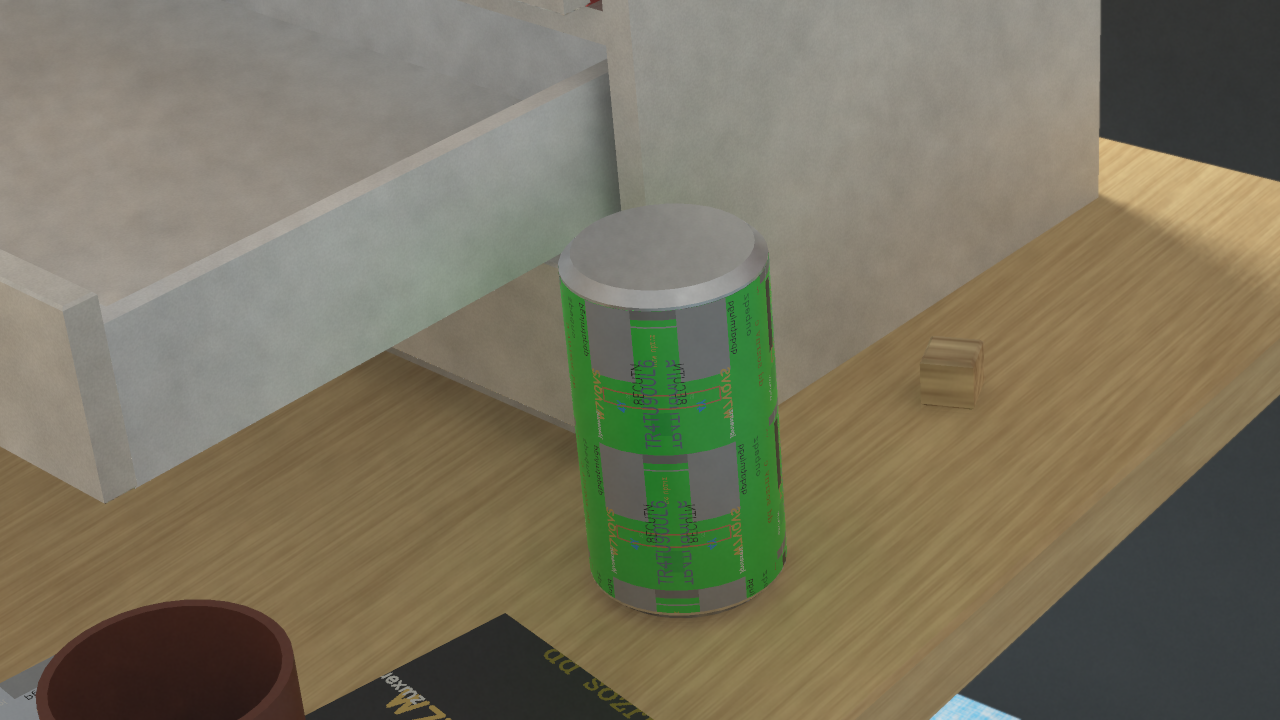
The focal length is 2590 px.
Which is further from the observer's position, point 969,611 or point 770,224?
point 770,224

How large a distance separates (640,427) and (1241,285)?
0.31m

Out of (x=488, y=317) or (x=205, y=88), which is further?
(x=205, y=88)

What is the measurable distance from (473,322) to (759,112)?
0.13 meters

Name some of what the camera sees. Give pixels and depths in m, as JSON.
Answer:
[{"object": "can", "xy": [675, 407], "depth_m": 0.801}]

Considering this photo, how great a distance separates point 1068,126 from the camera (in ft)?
3.43

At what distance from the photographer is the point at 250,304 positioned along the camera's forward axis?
0.78m

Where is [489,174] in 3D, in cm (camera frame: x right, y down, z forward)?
(-4.9, -6.0, 83.6)

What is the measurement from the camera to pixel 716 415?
805 millimetres

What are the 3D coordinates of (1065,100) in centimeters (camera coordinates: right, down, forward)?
(17.0, -10.4, 103.9)

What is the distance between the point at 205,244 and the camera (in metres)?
0.89

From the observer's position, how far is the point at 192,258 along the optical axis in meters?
0.89

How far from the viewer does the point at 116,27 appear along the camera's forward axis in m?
1.07

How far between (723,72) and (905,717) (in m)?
0.22

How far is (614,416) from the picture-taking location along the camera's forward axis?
31.84 inches

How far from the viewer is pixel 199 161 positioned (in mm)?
952

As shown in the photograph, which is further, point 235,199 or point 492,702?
point 235,199

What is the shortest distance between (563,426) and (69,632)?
0.20m
